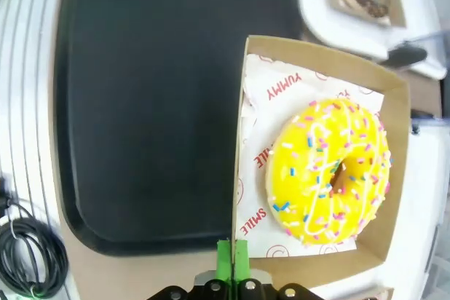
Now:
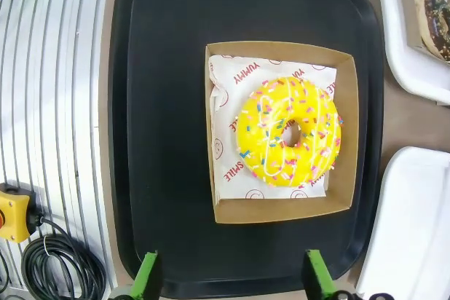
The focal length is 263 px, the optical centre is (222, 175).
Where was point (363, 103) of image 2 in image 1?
hidden
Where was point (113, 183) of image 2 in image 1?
[57, 144]
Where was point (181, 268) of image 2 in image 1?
[119, 225]
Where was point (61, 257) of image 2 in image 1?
[27, 240]
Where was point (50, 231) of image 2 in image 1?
[17, 215]
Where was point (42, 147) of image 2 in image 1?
[10, 135]
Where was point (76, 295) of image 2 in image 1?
[41, 280]
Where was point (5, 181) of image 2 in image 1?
out of view
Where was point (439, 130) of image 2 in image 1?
hidden
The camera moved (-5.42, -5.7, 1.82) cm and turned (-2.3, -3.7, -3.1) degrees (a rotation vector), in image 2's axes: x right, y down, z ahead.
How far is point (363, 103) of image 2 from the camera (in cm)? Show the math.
Same point in image 1: hidden, so can't triangulate
Estimated depth ~ 24.2 cm
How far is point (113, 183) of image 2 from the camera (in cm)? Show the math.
Same point in image 1: (57, 144)
Lens distortion: too large to triangulate
Estimated depth ~ 21.9 cm
